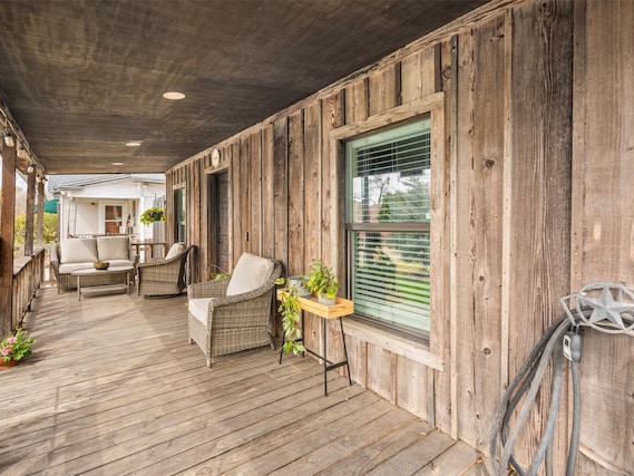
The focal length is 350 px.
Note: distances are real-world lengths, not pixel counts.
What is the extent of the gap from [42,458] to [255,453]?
1.13 metres

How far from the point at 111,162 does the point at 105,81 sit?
4.62 meters

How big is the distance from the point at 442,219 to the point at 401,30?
1.13m

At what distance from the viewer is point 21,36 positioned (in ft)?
6.64

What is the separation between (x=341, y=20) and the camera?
1.92 meters

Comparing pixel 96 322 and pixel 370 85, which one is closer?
pixel 370 85

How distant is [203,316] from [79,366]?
3.69 feet

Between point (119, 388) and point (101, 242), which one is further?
point (101, 242)

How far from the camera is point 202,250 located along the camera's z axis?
5.85 metres

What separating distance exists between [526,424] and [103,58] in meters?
3.34

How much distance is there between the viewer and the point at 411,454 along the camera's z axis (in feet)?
6.29

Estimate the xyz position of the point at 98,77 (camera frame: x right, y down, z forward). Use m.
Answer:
(-1.69, -1.24, 2.66)

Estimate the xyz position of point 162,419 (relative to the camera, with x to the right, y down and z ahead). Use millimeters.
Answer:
(-988, 1158, 2206)

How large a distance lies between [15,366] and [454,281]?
12.0 ft

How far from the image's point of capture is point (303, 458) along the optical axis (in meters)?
1.87

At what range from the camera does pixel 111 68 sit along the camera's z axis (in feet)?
8.25

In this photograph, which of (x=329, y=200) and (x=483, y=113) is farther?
(x=329, y=200)

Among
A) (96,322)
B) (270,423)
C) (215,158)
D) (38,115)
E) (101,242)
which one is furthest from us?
(101,242)

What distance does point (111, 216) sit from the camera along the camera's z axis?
41.4ft

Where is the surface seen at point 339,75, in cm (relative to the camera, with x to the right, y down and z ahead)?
(17, -124, 267)

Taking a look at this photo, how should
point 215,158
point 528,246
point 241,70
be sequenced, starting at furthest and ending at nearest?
point 215,158
point 241,70
point 528,246

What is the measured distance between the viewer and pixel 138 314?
15.3ft

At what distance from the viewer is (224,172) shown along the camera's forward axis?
5.28 metres
